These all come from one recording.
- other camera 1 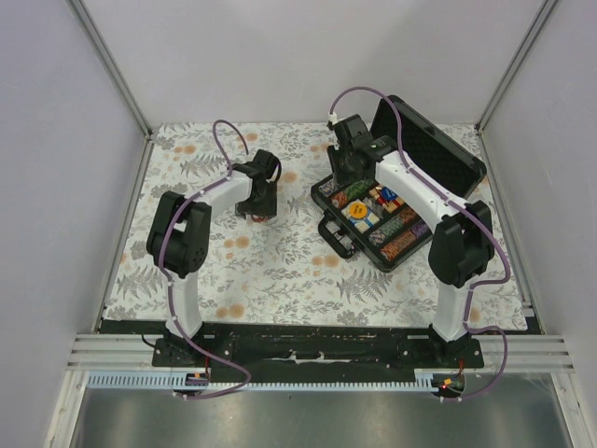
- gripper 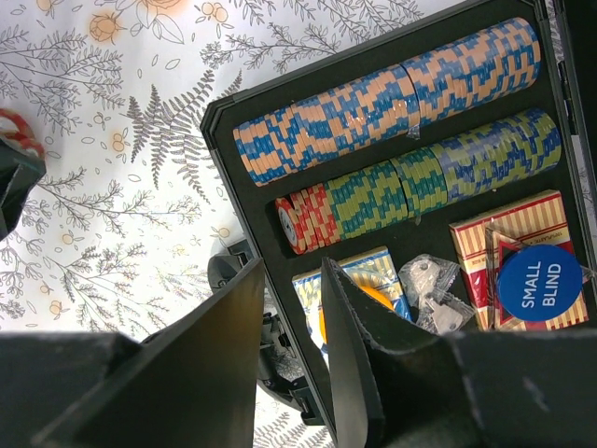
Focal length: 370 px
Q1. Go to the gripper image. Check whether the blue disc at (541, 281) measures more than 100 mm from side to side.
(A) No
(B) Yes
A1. A

